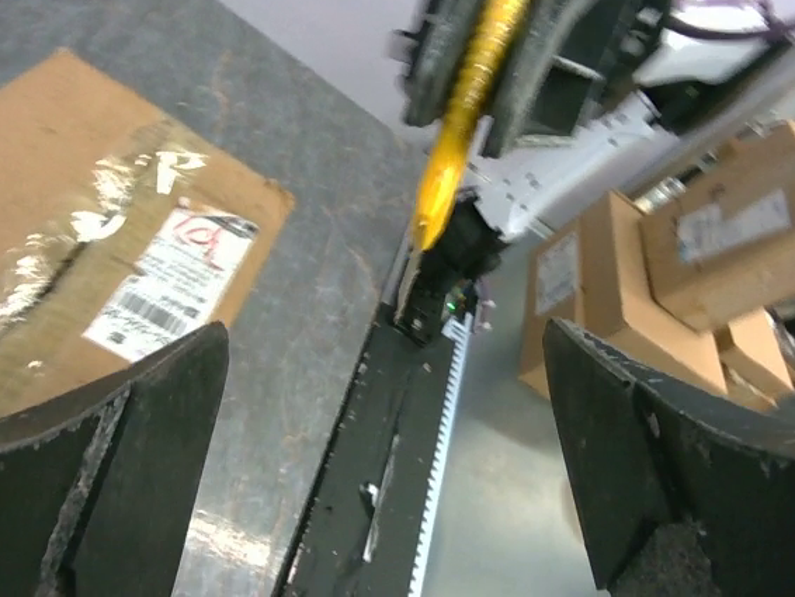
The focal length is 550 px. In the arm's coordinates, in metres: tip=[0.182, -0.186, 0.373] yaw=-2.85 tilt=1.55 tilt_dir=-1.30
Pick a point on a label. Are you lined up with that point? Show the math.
Label: pixel (190, 263)
Going straight down, the gripper lands at: (133, 556)
Offset right in the picture: about -0.035 m, ignoring height (the point only appears right of the landing spot because of the viewpoint)
Offset up in the picture: about 0.131 m
Picture right, in the arm's axes = (cos(yaw), sin(yaw)) = (cos(-2.85), sin(-2.85)) = (-0.958, -0.287)
Picture up, in the arm's axes = (-sin(yaw), cos(yaw)) = (0.287, -0.958)
Move = offset right * picture right + offset up * picture up = -0.035 * (-0.958, -0.287) + 0.131 * (0.287, -0.958) = (0.071, -0.115) m
Target = tip + move = (0.182, -0.186) + (0.071, -0.115) = (0.253, -0.301) m
Distance to move = sqrt(0.071^2 + (-0.115)^2) = 0.135 m
Lined up (within 0.02 m)? 0.135 >= 0.02, so no
